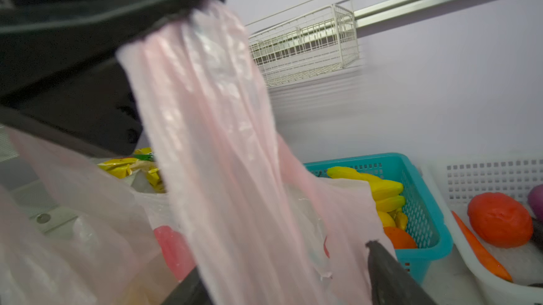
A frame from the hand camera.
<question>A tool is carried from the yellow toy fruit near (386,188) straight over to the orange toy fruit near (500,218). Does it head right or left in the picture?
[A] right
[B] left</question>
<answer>A</answer>
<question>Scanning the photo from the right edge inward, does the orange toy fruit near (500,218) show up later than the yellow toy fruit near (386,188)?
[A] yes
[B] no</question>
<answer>B</answer>
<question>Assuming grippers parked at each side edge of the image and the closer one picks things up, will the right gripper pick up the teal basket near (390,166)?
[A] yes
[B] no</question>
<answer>A</answer>
